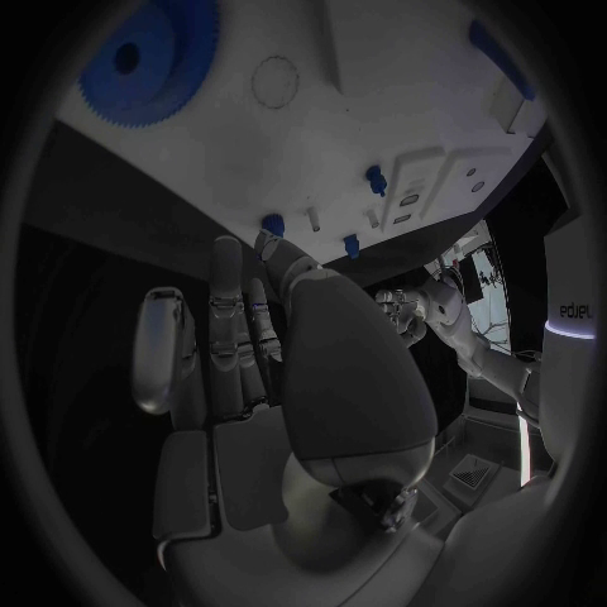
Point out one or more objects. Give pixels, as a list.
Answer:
- blue gear (151,61)

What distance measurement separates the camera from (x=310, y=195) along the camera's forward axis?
142 mm

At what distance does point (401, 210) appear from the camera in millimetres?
179

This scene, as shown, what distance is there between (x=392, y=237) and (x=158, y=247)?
1.123 feet

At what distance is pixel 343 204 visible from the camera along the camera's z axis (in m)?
0.165

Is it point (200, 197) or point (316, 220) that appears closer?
point (200, 197)

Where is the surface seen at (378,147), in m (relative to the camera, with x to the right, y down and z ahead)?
(0.062, -0.098, 0.105)

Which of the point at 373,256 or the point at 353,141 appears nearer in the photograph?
the point at 353,141

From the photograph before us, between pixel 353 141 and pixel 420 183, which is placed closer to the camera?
pixel 353 141

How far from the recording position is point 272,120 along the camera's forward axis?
2.99 inches

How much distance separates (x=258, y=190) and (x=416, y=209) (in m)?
0.199

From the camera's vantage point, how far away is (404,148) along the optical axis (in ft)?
0.344

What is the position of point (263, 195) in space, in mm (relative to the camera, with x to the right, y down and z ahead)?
(-29, -71, 128)

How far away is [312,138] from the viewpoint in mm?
93

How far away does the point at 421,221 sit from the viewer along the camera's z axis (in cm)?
22.9

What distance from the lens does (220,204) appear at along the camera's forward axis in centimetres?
12.0

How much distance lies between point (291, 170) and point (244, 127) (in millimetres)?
46
